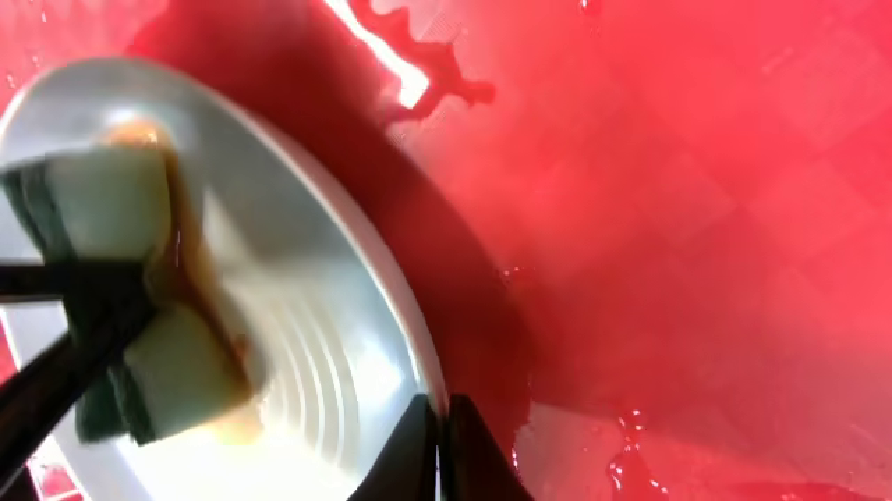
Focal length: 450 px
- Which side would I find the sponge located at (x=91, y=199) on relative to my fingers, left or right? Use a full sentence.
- With respect to the fingers, the sponge located at (x=91, y=199) is located on the left.
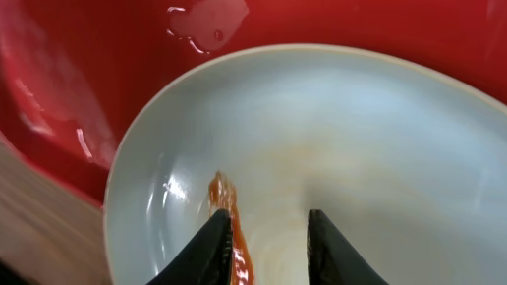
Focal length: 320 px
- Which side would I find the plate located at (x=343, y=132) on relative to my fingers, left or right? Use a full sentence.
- With respect to the fingers, the plate located at (x=343, y=132) is located on the right.
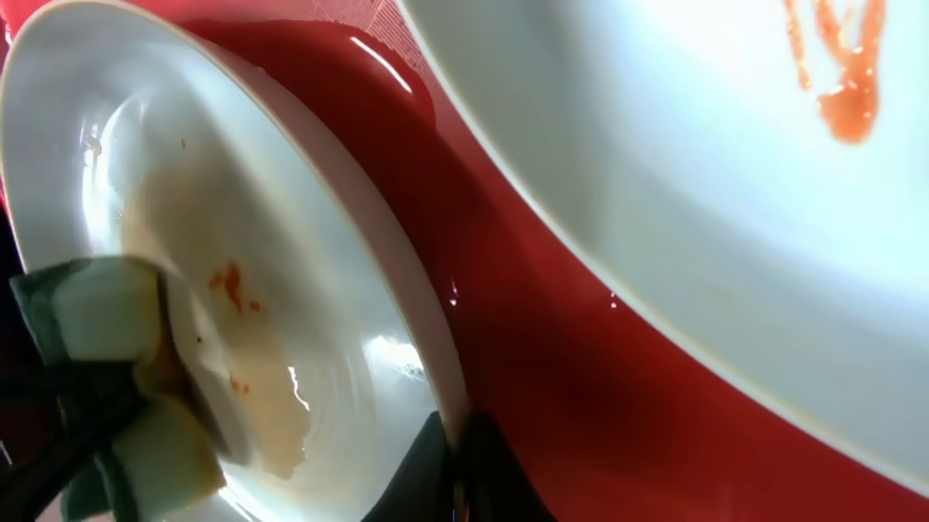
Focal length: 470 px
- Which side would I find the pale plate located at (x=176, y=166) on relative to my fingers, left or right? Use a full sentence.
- With respect to the fingers, the pale plate located at (x=176, y=166) is located on the left.
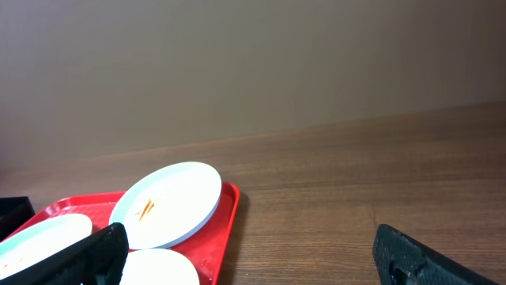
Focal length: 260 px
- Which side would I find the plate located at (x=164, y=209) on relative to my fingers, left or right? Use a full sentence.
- With respect to the fingers, the plate located at (x=164, y=209) is located on the left.
